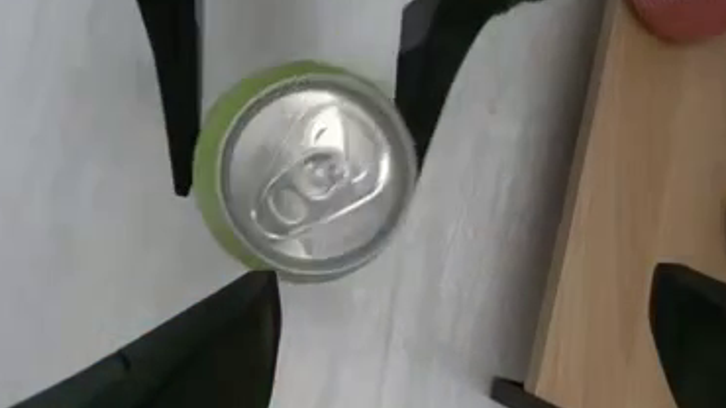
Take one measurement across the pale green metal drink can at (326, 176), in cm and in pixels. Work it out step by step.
Real span ≈ 6.2 cm
Edges: (205, 140), (410, 202)
Span in the image = √((410 − 205)² + (202 − 140)²) = 214 px
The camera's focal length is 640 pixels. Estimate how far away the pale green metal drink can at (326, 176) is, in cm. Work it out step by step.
Distance = focal length × real span ÷ span in the image = 640 × 6.2 ÷ 214 = 18.5 cm
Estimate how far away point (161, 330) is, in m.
0.080
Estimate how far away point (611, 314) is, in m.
0.303
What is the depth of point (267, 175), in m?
0.180
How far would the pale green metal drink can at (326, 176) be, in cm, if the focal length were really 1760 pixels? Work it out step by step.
Distance = focal length × real span ÷ span in the image = 1760 × 6.2 ÷ 214 = 51.0 cm
